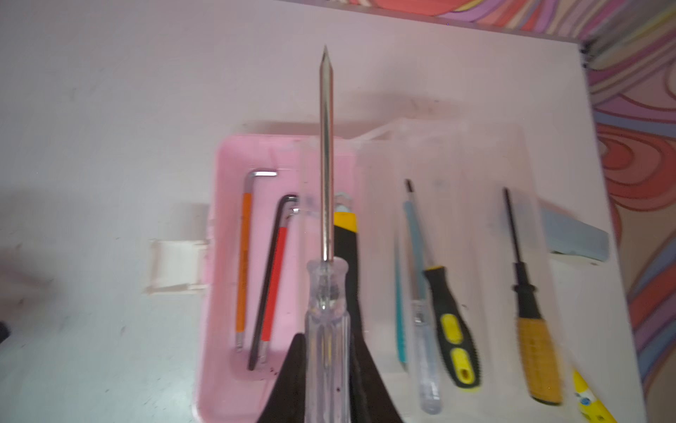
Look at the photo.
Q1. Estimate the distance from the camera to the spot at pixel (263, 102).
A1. 355 millimeters

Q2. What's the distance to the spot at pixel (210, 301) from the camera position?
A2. 229 millimeters

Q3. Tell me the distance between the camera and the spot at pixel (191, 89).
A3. 352 millimeters

